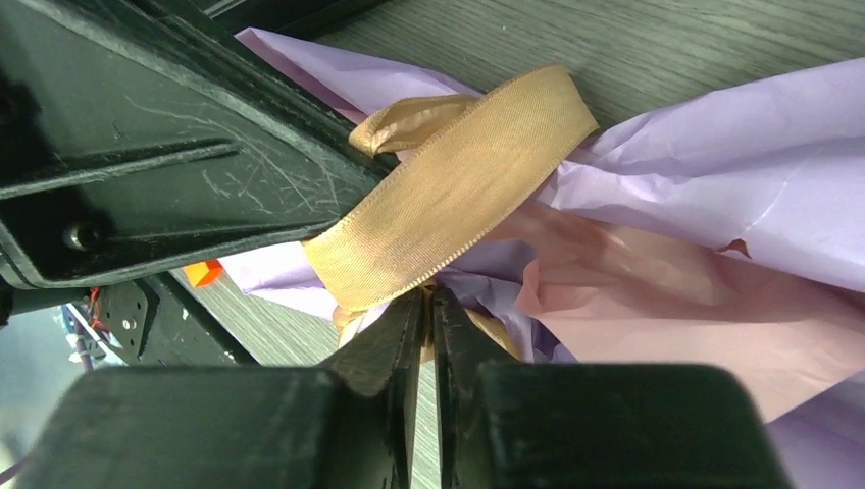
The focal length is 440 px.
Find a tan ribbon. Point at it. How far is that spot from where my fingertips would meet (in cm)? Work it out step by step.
Where the fingertips would meet: at (425, 296), depth ≈ 14.9 cm
Tan ribbon: at (494, 142), depth ≈ 10.5 cm
Ahead = object depth - fingertip depth = 10.5 - 14.9 = -4.4 cm
Right of the fingertips ≈ 1.7 cm
Down from the fingertips ≈ -4.2 cm
Total distance = √(ahead² + right² + down²) = √((-4.4)² + 1.7² + (-4.2)²) = 6.3 cm
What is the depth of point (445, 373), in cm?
7.8
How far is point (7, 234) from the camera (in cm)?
9.0
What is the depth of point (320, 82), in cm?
14.5
